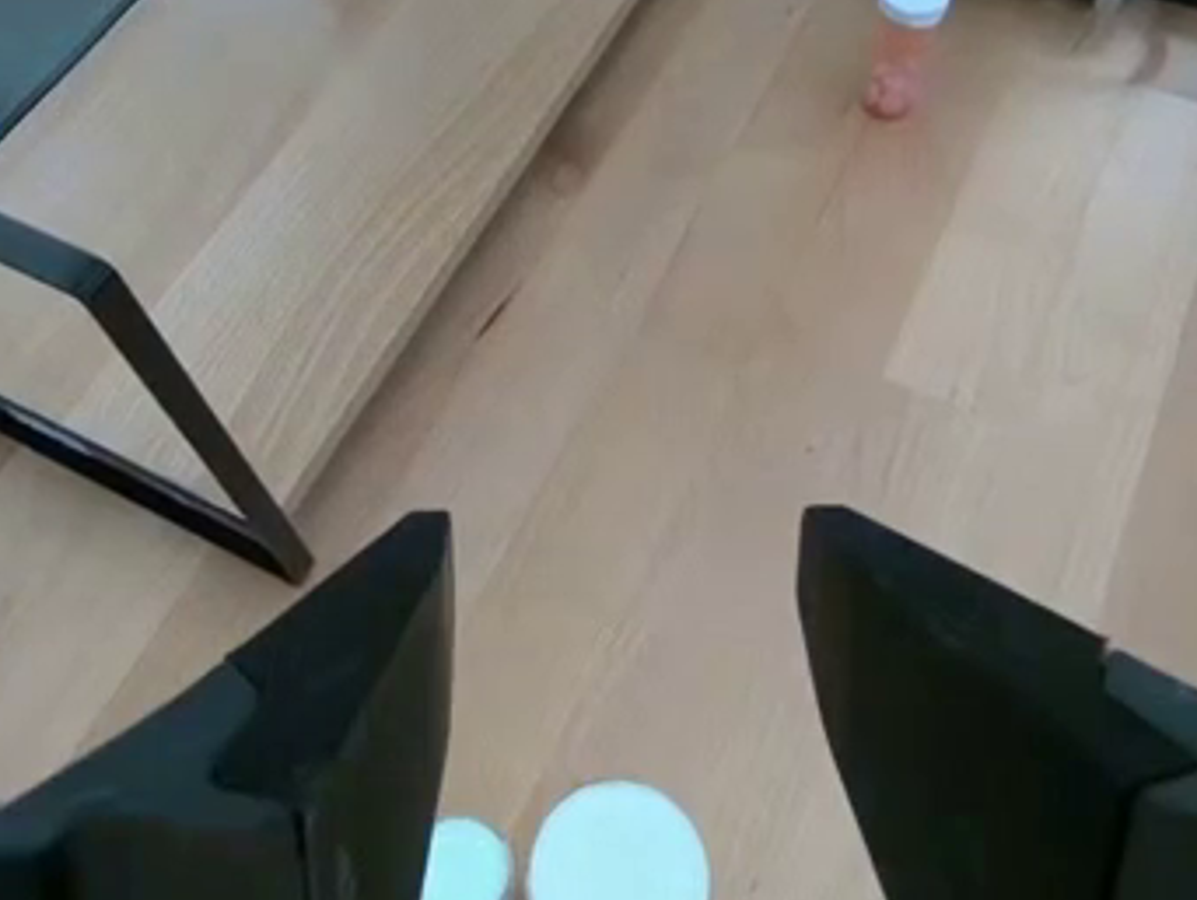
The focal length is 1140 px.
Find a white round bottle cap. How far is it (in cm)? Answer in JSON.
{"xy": [617, 859], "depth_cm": 28.4}
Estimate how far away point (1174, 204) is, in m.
0.458
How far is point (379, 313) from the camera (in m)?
0.404
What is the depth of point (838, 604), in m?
0.096
